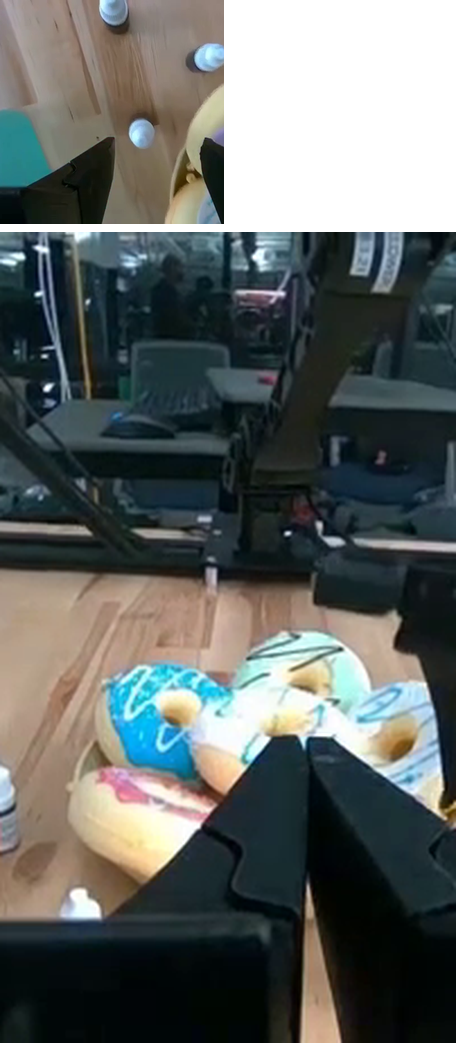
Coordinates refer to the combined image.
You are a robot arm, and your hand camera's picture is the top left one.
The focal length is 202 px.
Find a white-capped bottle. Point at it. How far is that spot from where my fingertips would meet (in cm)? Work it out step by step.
Where the fingertips would meet: at (161, 149), depth ≈ 11.0 cm
White-capped bottle: at (141, 132), depth ≈ 13.8 cm
Forward = object depth - fingertip depth = 13.8 - 11.0 = 2.8 cm
Right of the fingertips ≈ -1.1 cm
Down from the fingertips ≈ -0.6 cm
Straight-line distance = sqrt(forward^2 + right^2 + down^2) = sqrt(2.8^2 + (-1.1)^2 + (-0.6)^2) = 3.1 cm
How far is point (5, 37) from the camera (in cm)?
15.2
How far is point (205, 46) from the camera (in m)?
0.126
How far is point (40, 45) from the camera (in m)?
0.155
